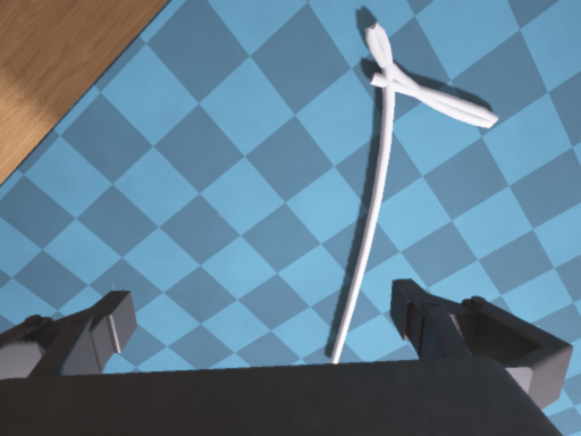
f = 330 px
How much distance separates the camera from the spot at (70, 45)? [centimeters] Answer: about 86.6 cm
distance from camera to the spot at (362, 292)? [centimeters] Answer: about 25.5 cm
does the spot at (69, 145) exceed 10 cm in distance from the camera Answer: yes
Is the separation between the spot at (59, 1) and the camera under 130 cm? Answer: yes
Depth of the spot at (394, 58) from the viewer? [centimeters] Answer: about 18.5 cm
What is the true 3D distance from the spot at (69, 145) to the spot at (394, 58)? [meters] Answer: about 0.203 m
